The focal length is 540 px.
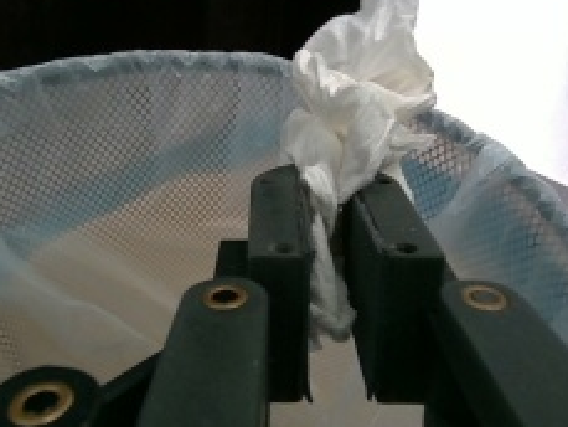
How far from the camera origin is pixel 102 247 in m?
0.27

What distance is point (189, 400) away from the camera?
0.181 feet

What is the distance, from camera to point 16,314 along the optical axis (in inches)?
9.49

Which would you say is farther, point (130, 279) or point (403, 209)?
point (130, 279)

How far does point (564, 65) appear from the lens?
61.41 inches

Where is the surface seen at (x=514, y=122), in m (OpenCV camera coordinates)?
(0.743, -0.293, 1.734)

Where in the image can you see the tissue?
(363, 85)

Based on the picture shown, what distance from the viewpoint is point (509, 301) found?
0.07 metres

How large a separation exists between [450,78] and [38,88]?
1.74 m

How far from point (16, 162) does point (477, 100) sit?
1.75m

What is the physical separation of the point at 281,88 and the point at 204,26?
1.34 m

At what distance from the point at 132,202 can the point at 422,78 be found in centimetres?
18.3

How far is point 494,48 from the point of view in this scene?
1644 mm

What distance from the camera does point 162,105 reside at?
24.6cm

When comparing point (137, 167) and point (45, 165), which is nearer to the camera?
point (45, 165)

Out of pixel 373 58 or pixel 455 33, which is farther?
pixel 455 33

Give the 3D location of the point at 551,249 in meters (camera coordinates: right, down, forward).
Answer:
(0.083, 0.011, 0.170)

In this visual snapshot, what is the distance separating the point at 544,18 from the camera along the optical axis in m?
1.52
